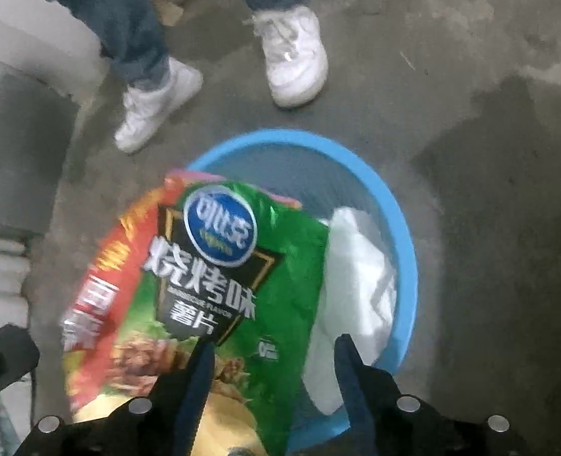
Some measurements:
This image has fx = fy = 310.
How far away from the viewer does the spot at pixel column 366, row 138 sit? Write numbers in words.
Forty-seven centimetres.
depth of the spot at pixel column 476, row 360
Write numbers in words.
Thirty-three centimetres.
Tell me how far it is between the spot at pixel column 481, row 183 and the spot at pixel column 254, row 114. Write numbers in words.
Forty-one centimetres.
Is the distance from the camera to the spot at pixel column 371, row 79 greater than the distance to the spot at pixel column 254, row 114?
No.
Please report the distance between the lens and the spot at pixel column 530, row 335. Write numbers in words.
Thirty centimetres.
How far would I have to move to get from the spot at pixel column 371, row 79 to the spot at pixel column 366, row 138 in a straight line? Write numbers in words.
Thirteen centimetres.
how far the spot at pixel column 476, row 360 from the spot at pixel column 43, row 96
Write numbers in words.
One hundred forty-one centimetres.
